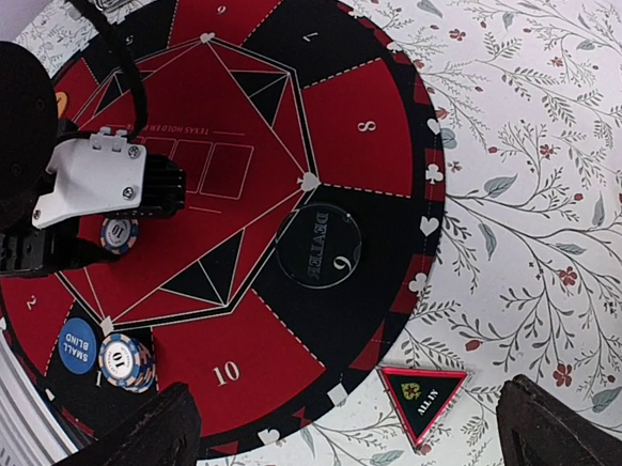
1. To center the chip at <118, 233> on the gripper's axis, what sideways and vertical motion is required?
Left 18.2cm, then down 3.3cm.
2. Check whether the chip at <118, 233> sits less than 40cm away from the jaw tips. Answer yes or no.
Yes.
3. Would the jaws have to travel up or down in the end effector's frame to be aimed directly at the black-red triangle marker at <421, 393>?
Down.
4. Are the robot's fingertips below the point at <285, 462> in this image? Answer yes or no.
No.
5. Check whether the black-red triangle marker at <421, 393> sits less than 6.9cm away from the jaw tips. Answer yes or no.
No.
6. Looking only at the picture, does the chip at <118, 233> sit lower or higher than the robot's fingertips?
Higher.
